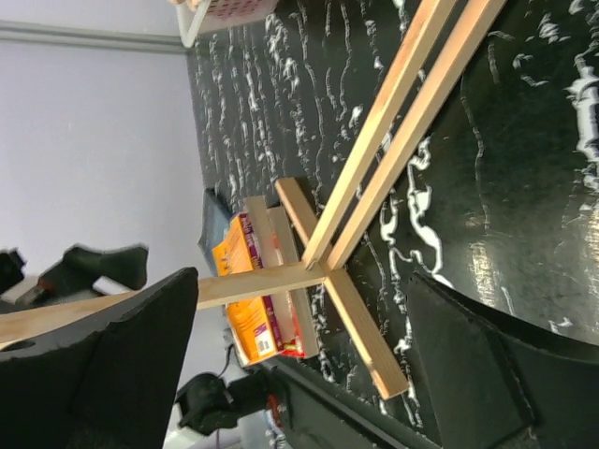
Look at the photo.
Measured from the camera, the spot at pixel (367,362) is 32.7 cm away.
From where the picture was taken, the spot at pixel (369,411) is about 38.3 cm away.
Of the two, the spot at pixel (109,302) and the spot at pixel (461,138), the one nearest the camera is the spot at pixel (461,138).
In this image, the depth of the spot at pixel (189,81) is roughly 91.3 cm.
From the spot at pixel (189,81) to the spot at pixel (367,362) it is 83.6 cm.
